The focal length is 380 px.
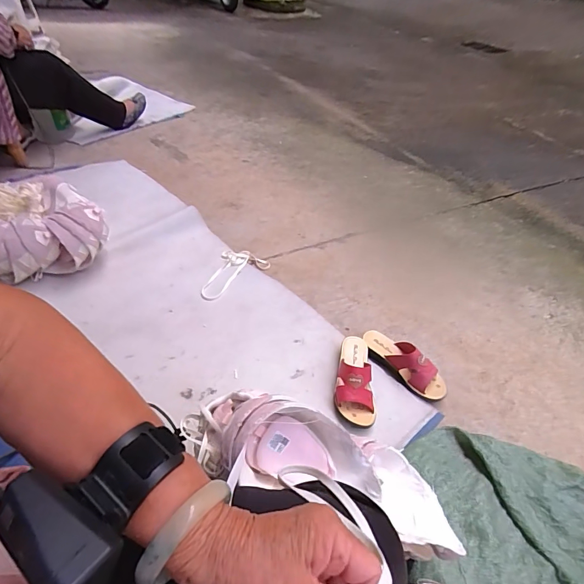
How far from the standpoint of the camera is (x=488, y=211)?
1619mm

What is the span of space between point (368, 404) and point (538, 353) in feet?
1.79

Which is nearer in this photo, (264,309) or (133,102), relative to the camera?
(264,309)

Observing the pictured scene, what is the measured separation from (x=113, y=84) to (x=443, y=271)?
6.661 feet

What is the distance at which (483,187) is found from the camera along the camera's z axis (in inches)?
69.27

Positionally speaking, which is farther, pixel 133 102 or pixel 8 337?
pixel 133 102

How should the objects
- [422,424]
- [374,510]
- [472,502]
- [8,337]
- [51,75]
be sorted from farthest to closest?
[51,75]
[422,424]
[472,502]
[374,510]
[8,337]

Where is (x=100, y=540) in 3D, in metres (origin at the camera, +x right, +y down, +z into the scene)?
(-0.095, 0.123, 0.190)

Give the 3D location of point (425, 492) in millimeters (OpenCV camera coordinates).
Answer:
(223, 335, 643)

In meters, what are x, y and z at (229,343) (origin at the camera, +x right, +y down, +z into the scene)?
(-0.157, 0.128, 0.959)

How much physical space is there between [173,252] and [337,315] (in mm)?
543

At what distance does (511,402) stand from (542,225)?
37.07 inches

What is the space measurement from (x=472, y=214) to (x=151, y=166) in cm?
134.7

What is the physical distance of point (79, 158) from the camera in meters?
1.61

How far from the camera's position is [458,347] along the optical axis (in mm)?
1027

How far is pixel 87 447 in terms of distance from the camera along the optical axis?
22.6cm

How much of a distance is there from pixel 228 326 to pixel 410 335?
48.8 cm

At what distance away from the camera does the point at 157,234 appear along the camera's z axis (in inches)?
49.37

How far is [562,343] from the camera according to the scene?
107.4 cm

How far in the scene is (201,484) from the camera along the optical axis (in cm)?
23.0

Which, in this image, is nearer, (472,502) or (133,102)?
(472,502)

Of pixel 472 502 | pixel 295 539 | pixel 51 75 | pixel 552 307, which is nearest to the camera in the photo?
pixel 295 539

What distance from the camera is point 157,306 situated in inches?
41.02
